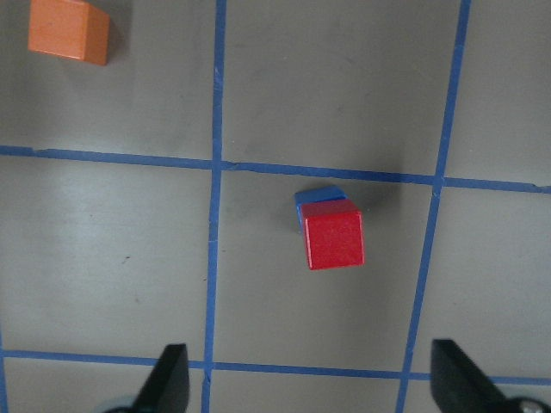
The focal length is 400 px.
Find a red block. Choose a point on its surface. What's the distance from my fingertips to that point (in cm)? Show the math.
Where the fingertips would meet: pixel (307, 351), depth ≈ 16.0 cm
Red block: pixel (331, 223), depth ≈ 33.1 cm
Forward = object depth - fingertip depth = 33.1 - 16.0 = 17.1 cm
Right of the fingertips ≈ 3.4 cm
Down from the fingertips ≈ -4.5 cm
Distance = √(forward² + right² + down²) = √(17.1² + 3.4² + (-4.5)²) = 18.0 cm
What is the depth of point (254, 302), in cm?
45.8
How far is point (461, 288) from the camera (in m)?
0.459
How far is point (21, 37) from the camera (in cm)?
38.5
